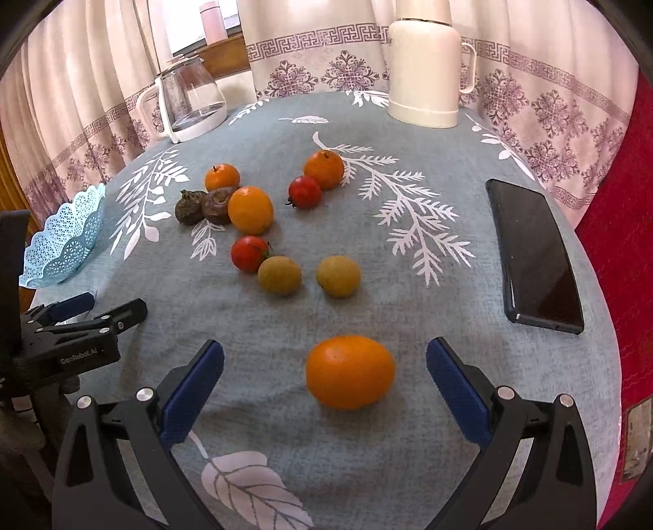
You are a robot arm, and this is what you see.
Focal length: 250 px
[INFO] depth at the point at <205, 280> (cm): 18.0
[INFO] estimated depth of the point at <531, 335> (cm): 11.8
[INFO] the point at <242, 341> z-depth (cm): 14.3
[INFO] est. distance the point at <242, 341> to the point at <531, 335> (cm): 18.6
